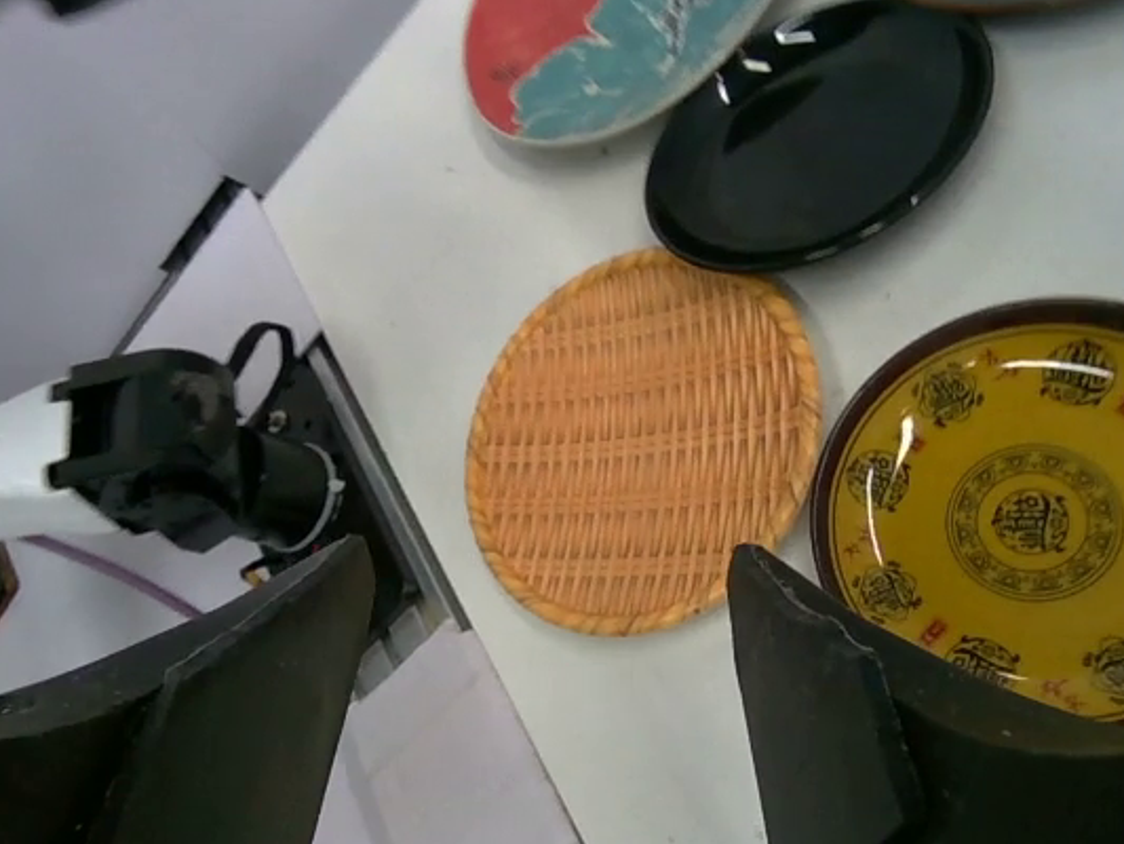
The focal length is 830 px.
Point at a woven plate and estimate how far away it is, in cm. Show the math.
Location: (646, 433)
Endpoints: (590, 632), (693, 269)
Apparent span = √((693 - 590)² + (632 - 269)²) = 377 px
True span ≈ 16.6 cm
Distance from the camera = focal length × true span / apparent span = 830 × 16.6 / 377 = 36.5 cm
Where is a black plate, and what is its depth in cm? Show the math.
Location: (850, 106)
Endpoints: (647, 211), (989, 56)
Apparent span = √((989 - 647)² + (211 - 56)²) = 375 px
True span ≈ 15.0 cm
Distance from the camera = focal length × true span / apparent span = 830 × 15.0 / 375 = 33.2 cm
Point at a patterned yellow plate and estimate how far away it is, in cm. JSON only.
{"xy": [1034, 492], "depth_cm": 28.4}
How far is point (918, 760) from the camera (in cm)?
7.2
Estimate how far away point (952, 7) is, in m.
0.335
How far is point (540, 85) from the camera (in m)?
0.475
